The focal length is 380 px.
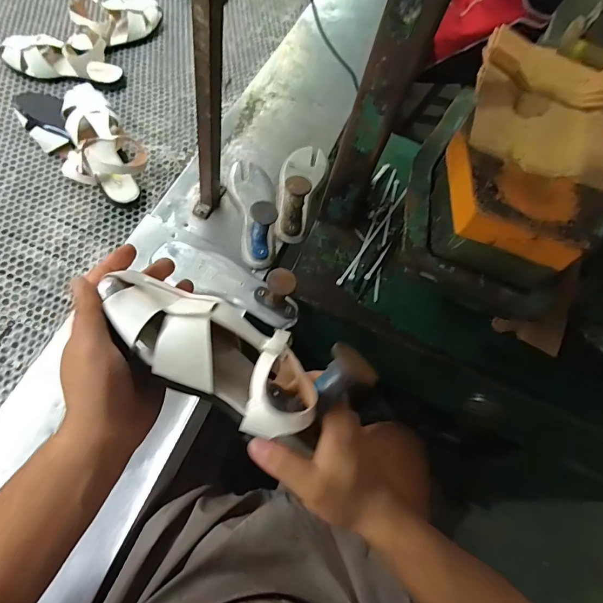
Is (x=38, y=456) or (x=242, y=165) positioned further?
(x=242, y=165)

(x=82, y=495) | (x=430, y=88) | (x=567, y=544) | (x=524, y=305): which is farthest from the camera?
(x=430, y=88)

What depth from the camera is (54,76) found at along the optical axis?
0.862m

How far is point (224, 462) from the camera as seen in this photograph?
60.7 centimetres

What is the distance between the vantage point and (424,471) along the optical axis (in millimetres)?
691

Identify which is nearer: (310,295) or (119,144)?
(310,295)

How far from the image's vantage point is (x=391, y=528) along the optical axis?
32.5cm

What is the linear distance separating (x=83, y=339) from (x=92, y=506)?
145 millimetres

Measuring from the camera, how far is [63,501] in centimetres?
27.4

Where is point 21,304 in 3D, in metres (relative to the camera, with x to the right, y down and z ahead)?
(-0.464, 0.005, 0.605)

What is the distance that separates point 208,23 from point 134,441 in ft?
1.574

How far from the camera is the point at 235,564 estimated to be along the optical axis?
1.534ft

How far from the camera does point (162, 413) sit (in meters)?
0.525

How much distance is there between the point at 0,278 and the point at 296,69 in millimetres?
823

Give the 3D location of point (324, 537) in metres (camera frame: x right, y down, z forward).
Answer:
(0.032, 0.337, 0.524)

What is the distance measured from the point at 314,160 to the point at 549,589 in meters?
1.427

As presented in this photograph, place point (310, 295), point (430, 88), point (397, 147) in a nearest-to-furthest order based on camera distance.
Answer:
point (310, 295) < point (397, 147) < point (430, 88)

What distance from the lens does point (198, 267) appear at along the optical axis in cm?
65.7

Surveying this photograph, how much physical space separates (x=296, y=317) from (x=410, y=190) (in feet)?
0.897

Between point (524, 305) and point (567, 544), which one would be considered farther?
point (567, 544)

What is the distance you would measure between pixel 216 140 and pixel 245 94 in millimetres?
359

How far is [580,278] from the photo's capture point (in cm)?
78.4

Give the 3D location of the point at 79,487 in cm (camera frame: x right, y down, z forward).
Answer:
(-17.3, 14.4, 27.6)
